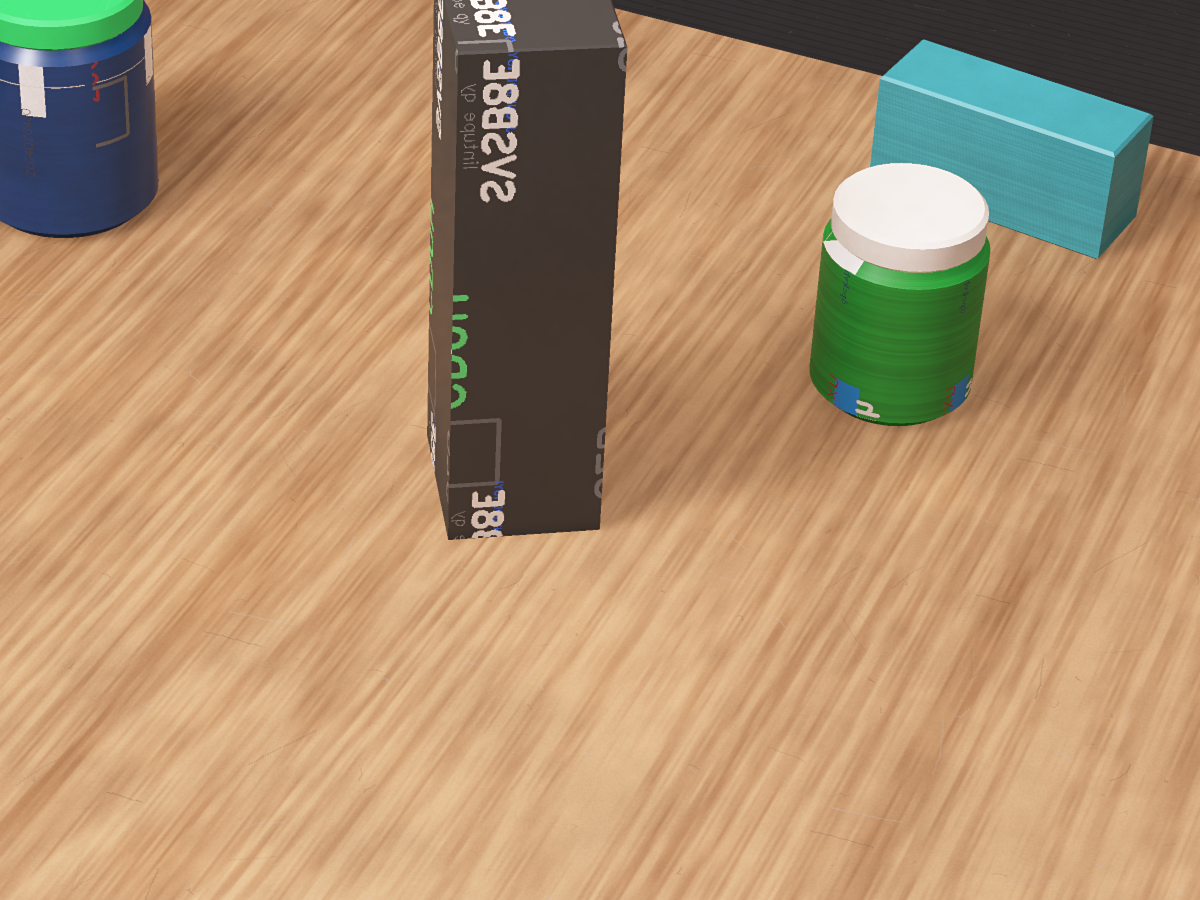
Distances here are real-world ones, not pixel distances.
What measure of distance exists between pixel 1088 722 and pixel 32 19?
0.54 metres

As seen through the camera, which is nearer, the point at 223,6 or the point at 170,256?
the point at 170,256

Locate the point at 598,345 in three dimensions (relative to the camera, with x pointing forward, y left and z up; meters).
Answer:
(1.237, 0.001, 0.040)

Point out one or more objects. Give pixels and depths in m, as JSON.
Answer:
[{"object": "box", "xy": [522, 260], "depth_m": 1.207}]

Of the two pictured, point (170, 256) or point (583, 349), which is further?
point (170, 256)

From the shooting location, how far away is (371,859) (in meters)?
1.14

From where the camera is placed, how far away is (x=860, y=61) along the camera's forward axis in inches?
113.96

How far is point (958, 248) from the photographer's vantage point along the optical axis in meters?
1.31

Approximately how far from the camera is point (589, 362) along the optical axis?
1241 millimetres

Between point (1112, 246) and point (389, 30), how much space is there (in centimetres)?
38.4

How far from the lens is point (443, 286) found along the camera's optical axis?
1.24m

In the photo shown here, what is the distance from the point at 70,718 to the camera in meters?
1.19

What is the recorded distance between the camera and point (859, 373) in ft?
4.40

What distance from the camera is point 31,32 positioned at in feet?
4.52

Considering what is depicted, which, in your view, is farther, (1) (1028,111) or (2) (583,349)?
(1) (1028,111)

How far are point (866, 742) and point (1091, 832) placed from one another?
0.09 meters

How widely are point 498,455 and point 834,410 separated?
17.6cm

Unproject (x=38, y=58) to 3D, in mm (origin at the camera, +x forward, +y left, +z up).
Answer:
(1385, 243, 170)
